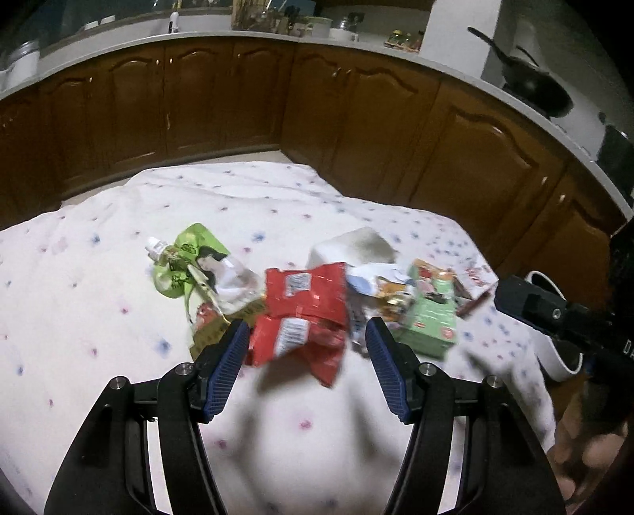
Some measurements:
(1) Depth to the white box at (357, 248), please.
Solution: roughly 225 mm
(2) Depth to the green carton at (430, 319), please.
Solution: roughly 184 mm
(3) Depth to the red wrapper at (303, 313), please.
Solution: roughly 140 mm
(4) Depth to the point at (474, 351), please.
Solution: roughly 198 mm
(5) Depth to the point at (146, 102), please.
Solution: roughly 820 mm
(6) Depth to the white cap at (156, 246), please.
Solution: roughly 197 mm
